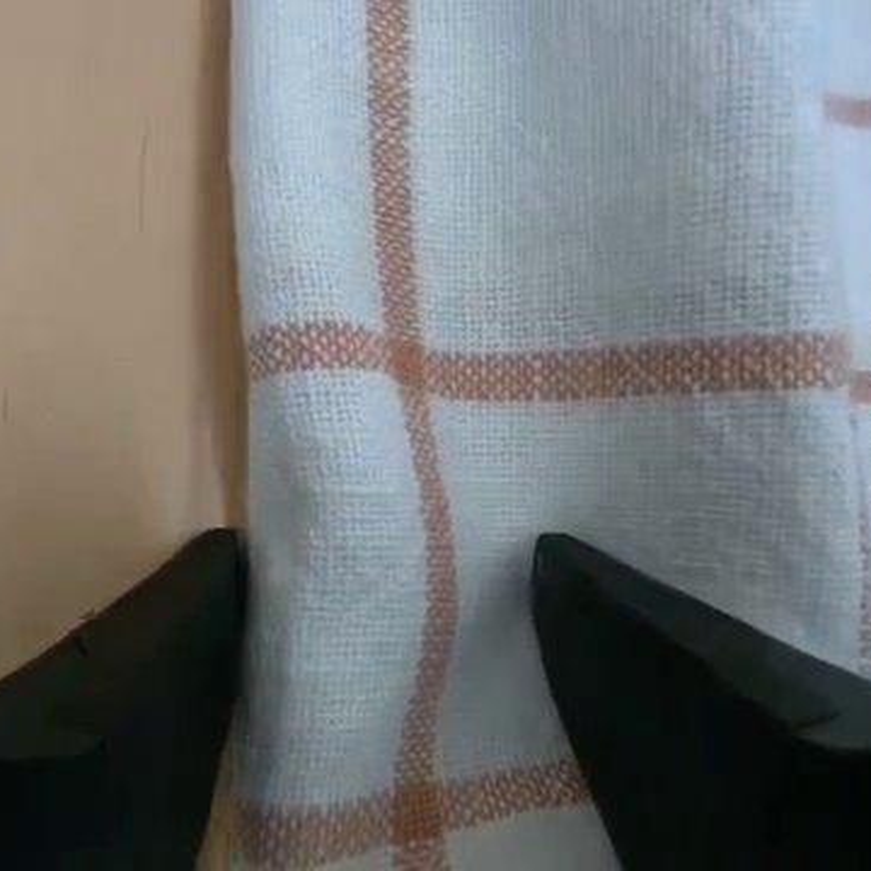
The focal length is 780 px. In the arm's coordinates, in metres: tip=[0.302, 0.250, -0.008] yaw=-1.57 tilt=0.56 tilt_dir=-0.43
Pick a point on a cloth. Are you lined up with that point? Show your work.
Cloth: pixel (388, 557)
Spot straight below the gripper: (397, 570)
Error right in the picture ≈ -0.005 m
Error up in the picture ≈ 0.002 m
Picture right, in the arm's axes = (cos(yaw), sin(yaw)) = (cos(-1.57), sin(-1.57)) = (0.001, -1.000)
Picture up, in the arm's axes = (-sin(yaw), cos(yaw)) = (1.000, 0.001)
Move = error right × picture right + error up × picture up = -0.005 × (0.001, -1.000) + 0.002 × (1.000, 0.001) = (0.002, 0.005) m
Goal = tip + move = (0.302, 0.250) + (0.002, 0.005) = (0.304, 0.255) m
Length of the move = √(0.002² + 0.005²) = 0.005 m
Lined up (within 0.02 m)? 0.005 < 0.02, so yes
